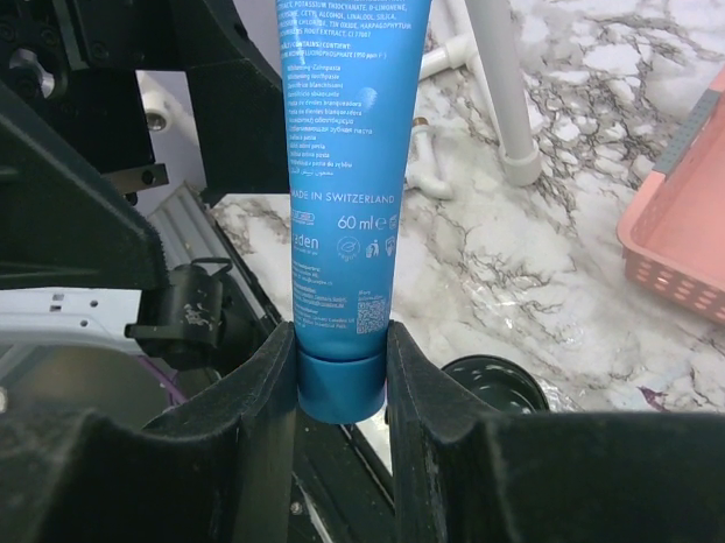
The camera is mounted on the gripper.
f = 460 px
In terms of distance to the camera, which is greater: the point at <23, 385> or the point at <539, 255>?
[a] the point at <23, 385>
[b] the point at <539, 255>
a
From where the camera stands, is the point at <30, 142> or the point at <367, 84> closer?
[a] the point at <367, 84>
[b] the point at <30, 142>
b
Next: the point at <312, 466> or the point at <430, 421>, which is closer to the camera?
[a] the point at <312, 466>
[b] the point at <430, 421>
b
